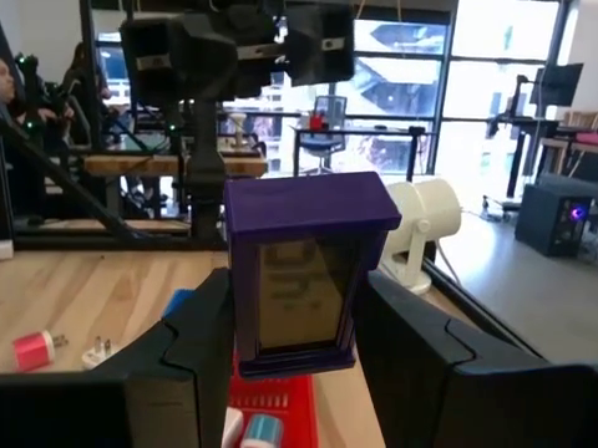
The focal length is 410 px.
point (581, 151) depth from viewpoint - 319.4 centimeters
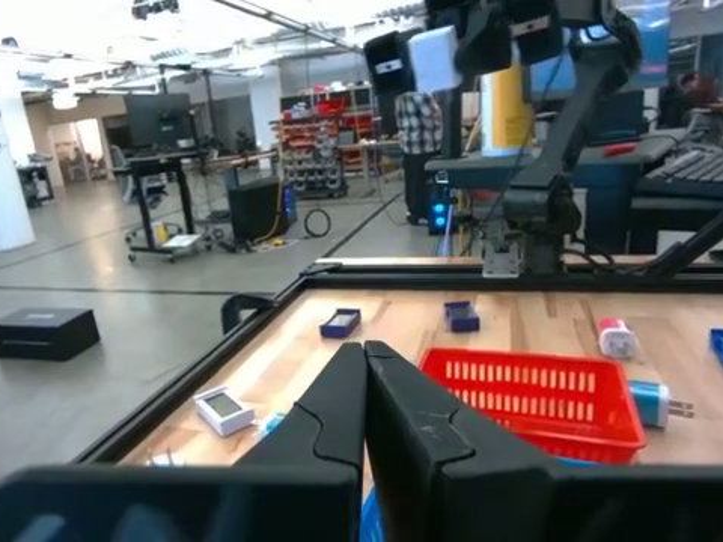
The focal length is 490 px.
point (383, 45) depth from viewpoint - 51.2 centimeters
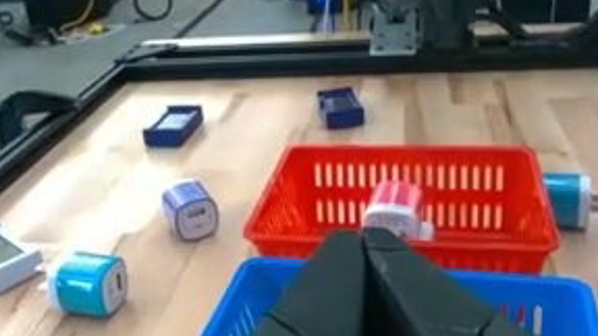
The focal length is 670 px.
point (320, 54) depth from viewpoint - 73.4 centimeters
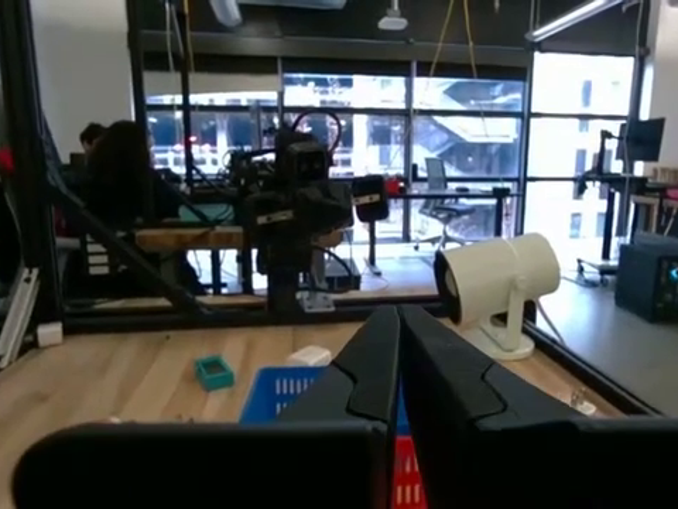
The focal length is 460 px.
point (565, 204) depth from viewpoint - 443.4 centimeters
